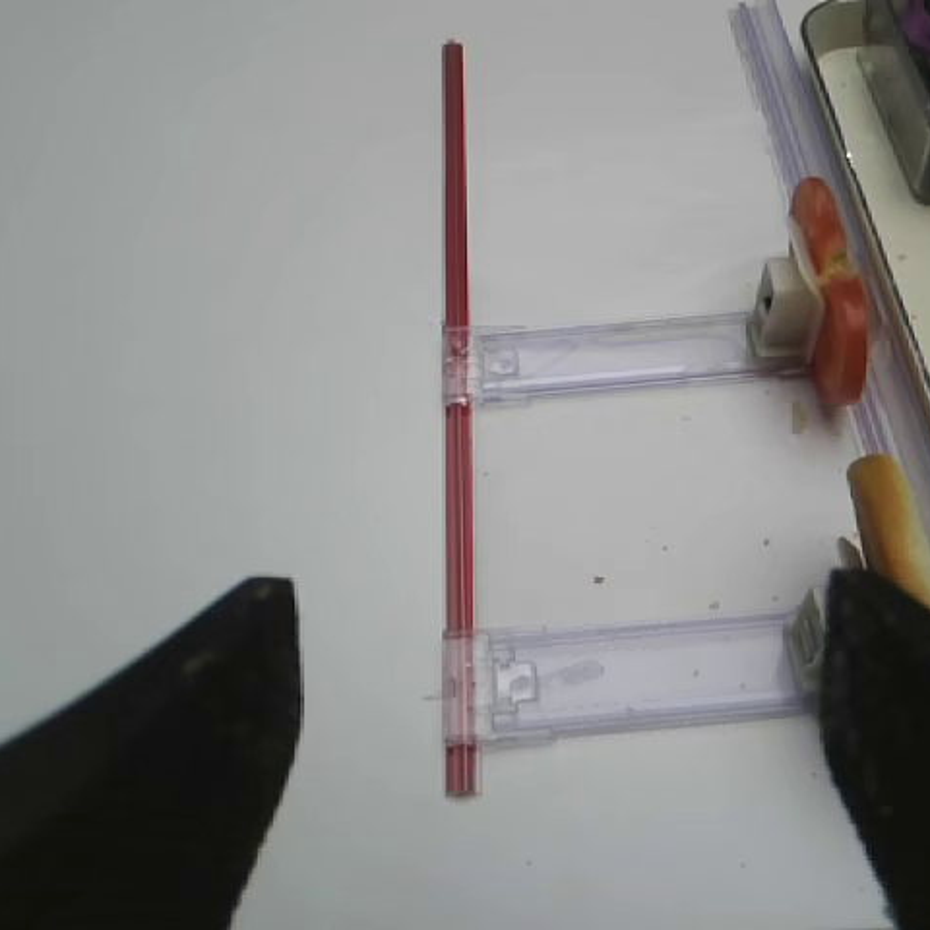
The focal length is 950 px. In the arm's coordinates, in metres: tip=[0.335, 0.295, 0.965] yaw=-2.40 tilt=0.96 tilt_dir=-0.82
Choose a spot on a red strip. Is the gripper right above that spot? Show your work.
Red strip: pixel (460, 436)
Going straight down, the gripper lands at: (565, 881)
Offset right in the picture ≈ -0.041 m
Offset up in the picture ≈ 0.165 m
Picture right, in the arm's axes = (cos(yaw), sin(yaw)) = (cos(-2.40), sin(-2.40)) = (-0.737, -0.675)
Picture up, in the arm's axes = (-sin(yaw), cos(yaw)) = (0.675, -0.737)
Move = offset right · picture right + offset up · picture up = -0.041 · (-0.737, -0.675) + 0.165 · (0.675, -0.737) = (0.142, -0.094) m
Goal = tip + move = (0.335, 0.295) + (0.142, -0.094) = (0.477, 0.201) m
Distance to move = √(0.142² + (-0.094)²) = 0.170 m
Lined up (within 0.02 m)? 0.170 ≥ 0.02, so no
